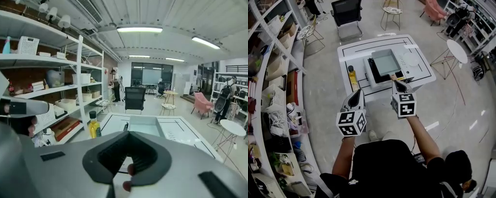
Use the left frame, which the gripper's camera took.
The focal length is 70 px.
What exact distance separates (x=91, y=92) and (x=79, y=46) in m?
1.169

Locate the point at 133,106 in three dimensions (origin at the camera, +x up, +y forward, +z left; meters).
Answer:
(-0.179, 1.840, -0.226)

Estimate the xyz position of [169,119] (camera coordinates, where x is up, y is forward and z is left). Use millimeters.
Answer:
(-208, 626, -430)

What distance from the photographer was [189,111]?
2.408 m

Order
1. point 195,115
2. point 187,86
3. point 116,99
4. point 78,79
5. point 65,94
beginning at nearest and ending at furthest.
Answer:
1. point 78,79
2. point 65,94
3. point 195,115
4. point 116,99
5. point 187,86

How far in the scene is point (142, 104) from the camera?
5.916 feet

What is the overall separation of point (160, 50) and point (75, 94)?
14.382 ft

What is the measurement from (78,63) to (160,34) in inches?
112.42

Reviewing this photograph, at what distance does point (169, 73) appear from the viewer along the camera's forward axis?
176.77 inches

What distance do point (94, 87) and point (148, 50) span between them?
3.362 m

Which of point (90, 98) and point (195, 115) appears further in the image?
point (195, 115)

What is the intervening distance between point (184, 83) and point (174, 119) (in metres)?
5.723

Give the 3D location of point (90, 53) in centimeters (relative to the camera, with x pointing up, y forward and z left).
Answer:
(129.6, 182.1, 98.9)

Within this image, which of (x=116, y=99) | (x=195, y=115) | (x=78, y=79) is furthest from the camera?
(x=116, y=99)

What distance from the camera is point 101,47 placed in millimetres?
2722

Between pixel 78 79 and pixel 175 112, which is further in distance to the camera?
pixel 175 112

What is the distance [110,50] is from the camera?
133.32 inches

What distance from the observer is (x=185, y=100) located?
13.329 feet

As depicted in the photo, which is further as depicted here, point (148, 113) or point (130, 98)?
point (148, 113)

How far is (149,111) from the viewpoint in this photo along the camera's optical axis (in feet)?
8.693

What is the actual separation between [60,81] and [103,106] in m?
1.769

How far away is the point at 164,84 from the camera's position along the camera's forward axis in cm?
438.6

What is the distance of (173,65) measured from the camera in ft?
14.099
